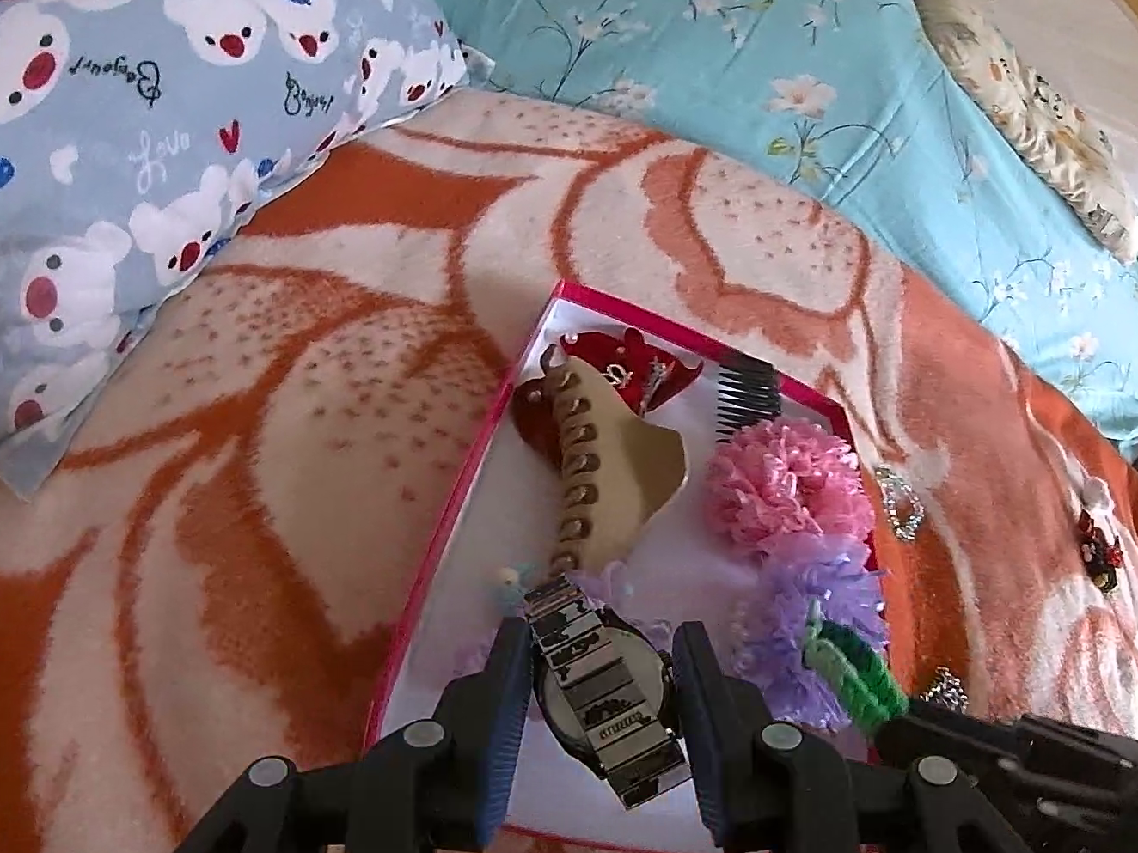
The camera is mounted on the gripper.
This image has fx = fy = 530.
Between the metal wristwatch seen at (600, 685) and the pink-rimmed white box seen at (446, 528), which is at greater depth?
The pink-rimmed white box.
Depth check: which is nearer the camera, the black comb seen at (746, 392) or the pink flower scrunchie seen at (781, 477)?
The pink flower scrunchie.
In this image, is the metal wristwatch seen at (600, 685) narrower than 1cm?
No.
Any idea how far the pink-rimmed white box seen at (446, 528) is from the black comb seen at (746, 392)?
Around 20.9cm.
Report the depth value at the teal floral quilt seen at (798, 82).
Around 38.1cm.
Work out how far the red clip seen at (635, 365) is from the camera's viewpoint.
Around 29.5cm.
